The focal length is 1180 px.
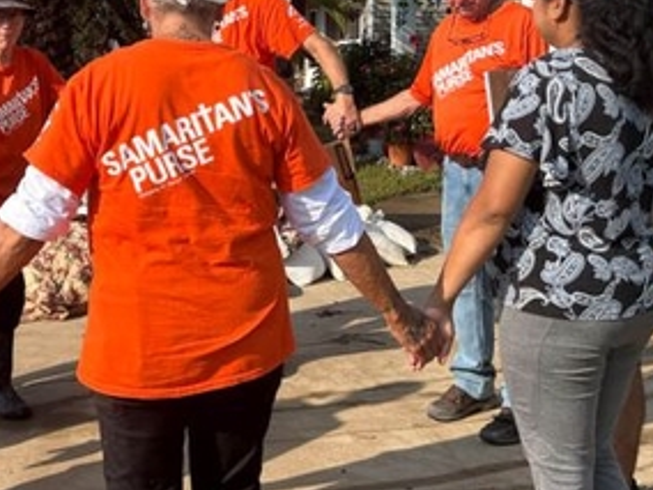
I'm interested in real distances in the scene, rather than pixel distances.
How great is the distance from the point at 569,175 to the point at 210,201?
82cm

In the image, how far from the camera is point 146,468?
2564 mm

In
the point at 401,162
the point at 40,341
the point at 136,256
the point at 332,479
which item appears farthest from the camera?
the point at 401,162

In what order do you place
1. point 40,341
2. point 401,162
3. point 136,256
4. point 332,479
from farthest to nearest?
point 401,162, point 40,341, point 332,479, point 136,256

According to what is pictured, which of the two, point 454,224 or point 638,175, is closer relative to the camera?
point 638,175

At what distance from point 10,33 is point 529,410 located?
2852 mm

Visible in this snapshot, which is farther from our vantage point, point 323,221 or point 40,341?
point 40,341

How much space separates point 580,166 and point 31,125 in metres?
2.71

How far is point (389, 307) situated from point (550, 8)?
2.63 ft

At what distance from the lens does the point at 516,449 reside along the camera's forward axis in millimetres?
4607

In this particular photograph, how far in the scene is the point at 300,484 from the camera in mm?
4240

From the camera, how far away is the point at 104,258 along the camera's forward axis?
255cm

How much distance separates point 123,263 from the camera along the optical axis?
2.52m

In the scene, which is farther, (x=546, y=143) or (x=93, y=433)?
(x=93, y=433)

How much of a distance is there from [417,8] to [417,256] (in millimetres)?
8547

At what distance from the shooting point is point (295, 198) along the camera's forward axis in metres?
2.65

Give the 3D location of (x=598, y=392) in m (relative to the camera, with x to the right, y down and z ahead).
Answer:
(0.62, 0.34, 2.86)

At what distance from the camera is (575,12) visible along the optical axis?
280 cm

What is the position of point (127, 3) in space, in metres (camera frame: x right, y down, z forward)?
(-2.22, -2.71, 13.03)

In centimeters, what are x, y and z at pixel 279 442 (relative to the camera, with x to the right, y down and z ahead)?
(-19, 77, 468)

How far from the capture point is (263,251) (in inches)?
102

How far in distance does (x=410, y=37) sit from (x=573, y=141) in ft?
45.1

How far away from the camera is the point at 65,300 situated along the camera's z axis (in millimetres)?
6833
